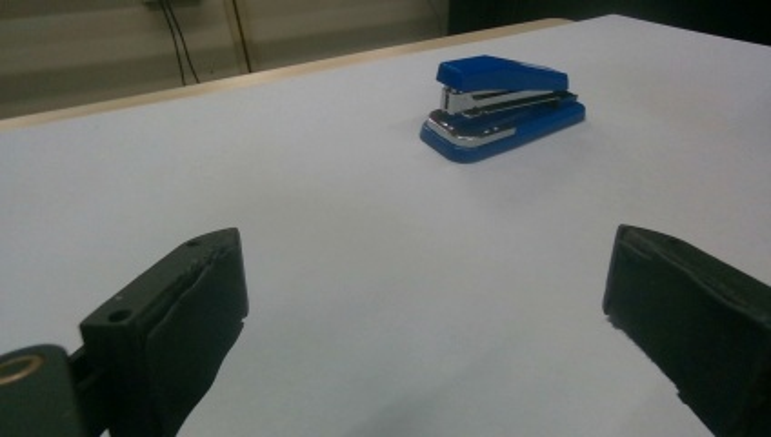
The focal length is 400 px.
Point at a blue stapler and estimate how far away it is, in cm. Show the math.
Location: (510, 102)
Opposite edges: (502, 59), (502, 152)
Size in the image = 152 - 59 = 93 px
True size ≈ 6.2 cm
Distance from the camera = focal length × true size / size in the image = 400 × 6.2 / 93 = 26.7 cm
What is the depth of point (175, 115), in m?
0.334
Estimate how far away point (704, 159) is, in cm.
26.9
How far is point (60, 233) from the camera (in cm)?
21.8
